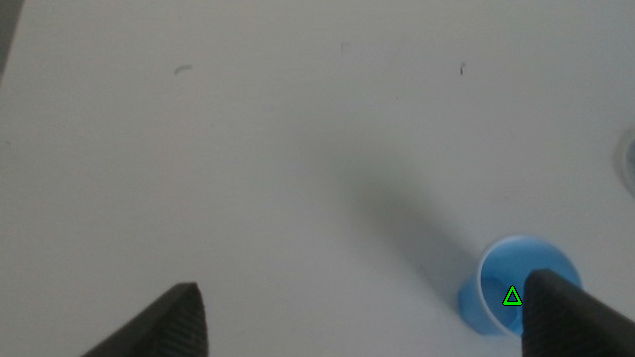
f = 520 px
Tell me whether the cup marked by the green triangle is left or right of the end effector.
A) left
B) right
B
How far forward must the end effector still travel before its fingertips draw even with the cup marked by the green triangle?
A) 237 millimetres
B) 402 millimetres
A
